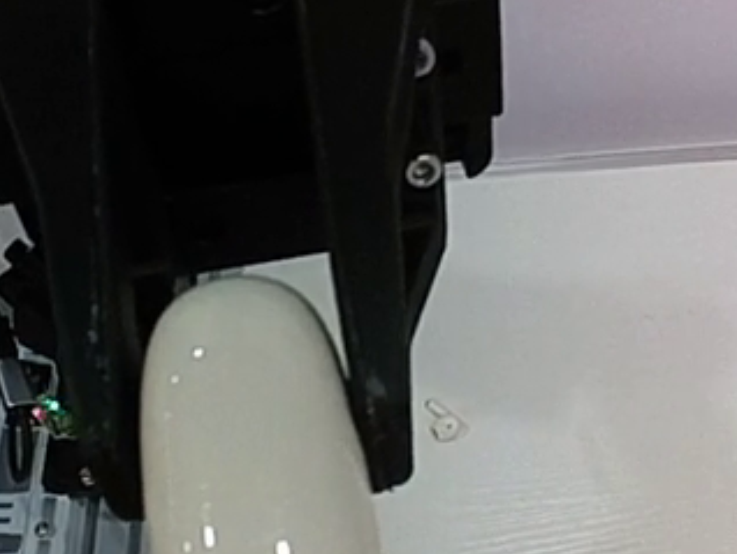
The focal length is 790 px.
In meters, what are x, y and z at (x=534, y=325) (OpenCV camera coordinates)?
(0.115, 0.034, 0.542)

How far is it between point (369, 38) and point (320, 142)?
17 mm

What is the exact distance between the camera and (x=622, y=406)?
497 mm

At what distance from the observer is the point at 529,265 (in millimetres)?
576

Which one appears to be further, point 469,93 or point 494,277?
point 494,277

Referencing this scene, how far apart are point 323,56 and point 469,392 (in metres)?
0.43

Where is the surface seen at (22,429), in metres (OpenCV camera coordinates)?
(-0.232, 0.106, 0.493)

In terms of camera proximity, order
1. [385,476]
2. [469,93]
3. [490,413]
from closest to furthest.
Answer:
[385,476] < [469,93] < [490,413]

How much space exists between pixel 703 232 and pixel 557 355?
0.17m

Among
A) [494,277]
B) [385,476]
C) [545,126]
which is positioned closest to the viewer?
[385,476]

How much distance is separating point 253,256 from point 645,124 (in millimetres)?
620

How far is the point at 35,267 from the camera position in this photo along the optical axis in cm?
39.7

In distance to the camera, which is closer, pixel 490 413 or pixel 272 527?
pixel 272 527

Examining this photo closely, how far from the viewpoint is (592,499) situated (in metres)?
0.46

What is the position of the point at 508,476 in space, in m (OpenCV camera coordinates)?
(0.087, 0.122, 0.473)

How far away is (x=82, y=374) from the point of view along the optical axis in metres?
0.09

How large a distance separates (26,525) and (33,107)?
1.437ft

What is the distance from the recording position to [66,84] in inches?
3.86

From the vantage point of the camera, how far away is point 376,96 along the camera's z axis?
96 mm

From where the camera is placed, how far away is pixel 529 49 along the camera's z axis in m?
0.62

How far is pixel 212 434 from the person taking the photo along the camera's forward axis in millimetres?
72

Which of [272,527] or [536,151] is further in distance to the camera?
[536,151]

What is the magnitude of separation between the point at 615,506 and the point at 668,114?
1.263 feet
